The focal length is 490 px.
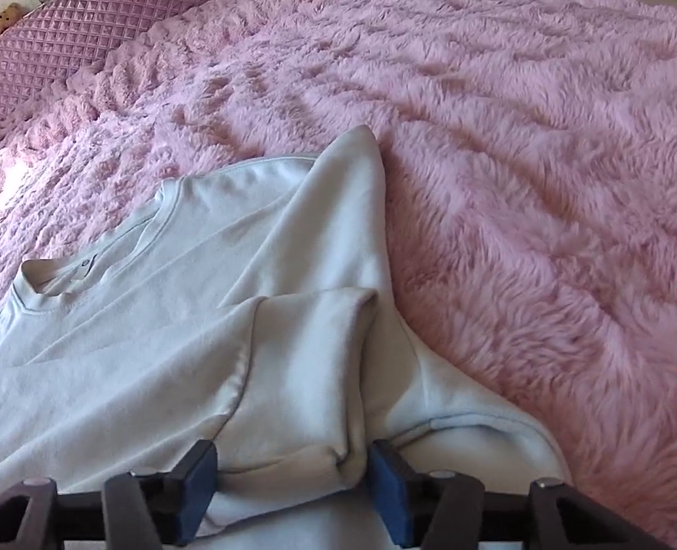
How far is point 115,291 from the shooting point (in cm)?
32.1

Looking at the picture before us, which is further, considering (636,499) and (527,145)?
(527,145)

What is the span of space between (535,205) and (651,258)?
6.4 centimetres

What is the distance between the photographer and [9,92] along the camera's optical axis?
1.574 meters

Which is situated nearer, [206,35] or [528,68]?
[528,68]

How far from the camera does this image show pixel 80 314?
1.043 ft

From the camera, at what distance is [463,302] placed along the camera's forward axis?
0.640 ft

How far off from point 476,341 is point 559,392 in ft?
0.128

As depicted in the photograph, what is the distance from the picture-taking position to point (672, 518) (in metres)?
0.101

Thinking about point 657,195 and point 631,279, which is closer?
point 631,279

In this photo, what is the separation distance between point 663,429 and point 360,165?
22.2 cm

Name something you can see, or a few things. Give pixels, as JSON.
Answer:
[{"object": "shirt", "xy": [143, 366]}]

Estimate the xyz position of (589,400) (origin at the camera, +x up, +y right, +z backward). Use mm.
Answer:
(-38, 82, -141)

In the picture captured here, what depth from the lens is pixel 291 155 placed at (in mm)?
369

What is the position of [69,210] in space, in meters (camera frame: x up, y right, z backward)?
(0.098, -0.363, -0.599)

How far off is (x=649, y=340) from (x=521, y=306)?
53 mm

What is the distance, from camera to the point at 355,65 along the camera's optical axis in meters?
0.529

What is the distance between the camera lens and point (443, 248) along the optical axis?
8.99 inches
